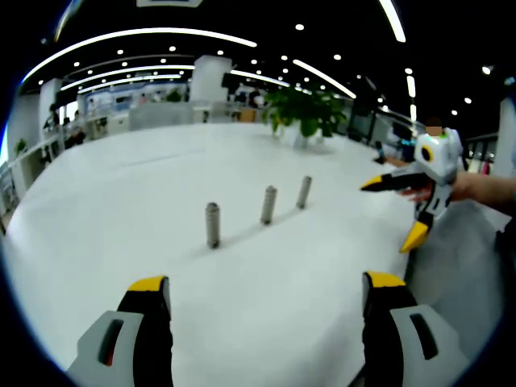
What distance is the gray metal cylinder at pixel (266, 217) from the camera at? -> 0.240 meters
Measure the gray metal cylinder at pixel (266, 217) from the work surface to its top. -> 0.055 meters
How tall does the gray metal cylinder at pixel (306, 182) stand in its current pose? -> 0.051 meters
